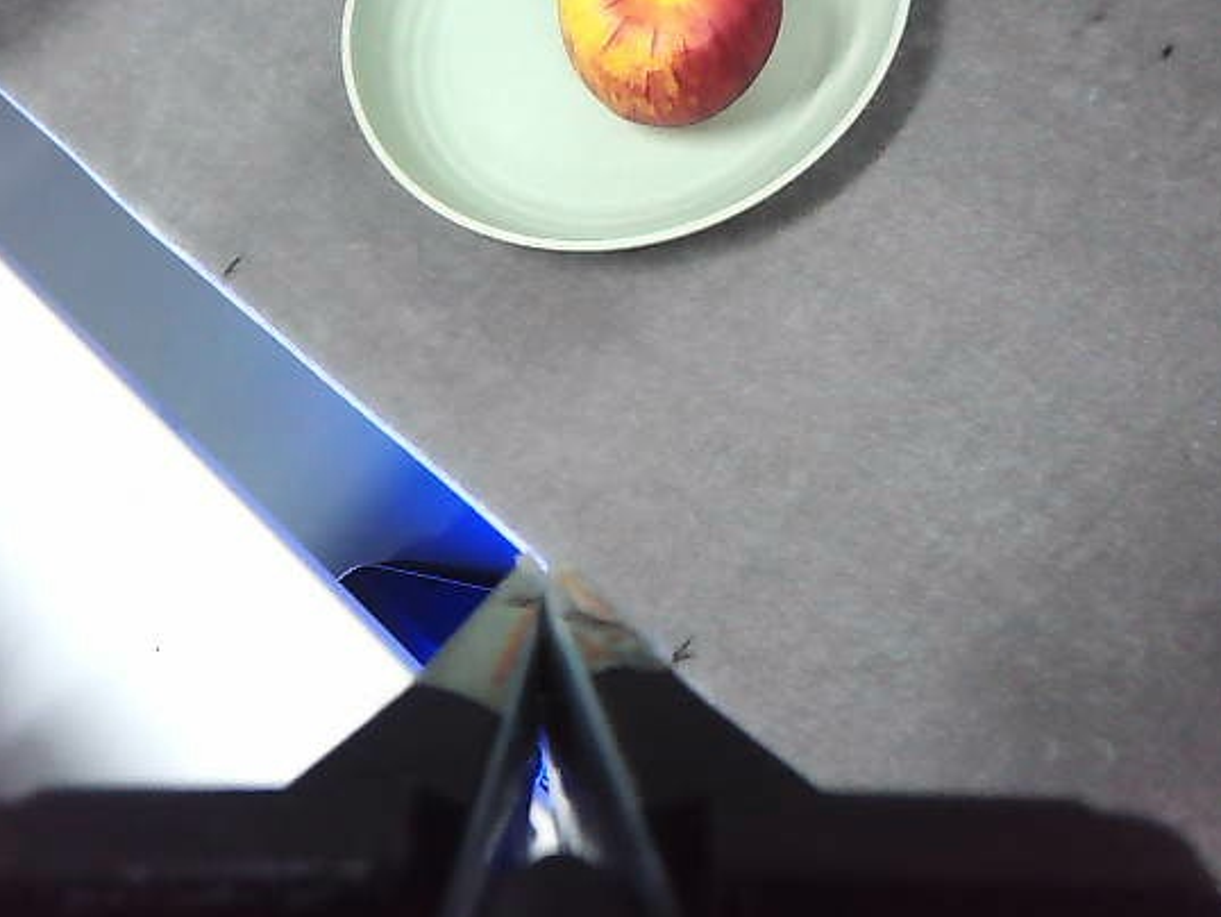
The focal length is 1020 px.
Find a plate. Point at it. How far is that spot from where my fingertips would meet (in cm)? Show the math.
Where the fingertips would meet: pixel (543, 591), depth: about 13.4 cm
Plate: pixel (484, 80), depth: about 38.9 cm
Ahead = object depth - fingertip depth = 38.9 - 13.4 = 25.5 cm
Right of the fingertips: about -2.3 cm
Down from the fingertips: about -14.5 cm
Total distance = sqrt(ahead^2 + right^2 + down^2) = sqrt(25.5^2 + (-2.3)^2 + (-14.5)^2) = 29.4 cm
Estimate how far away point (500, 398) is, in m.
0.348
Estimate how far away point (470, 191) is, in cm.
36.7
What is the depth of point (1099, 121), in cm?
32.9
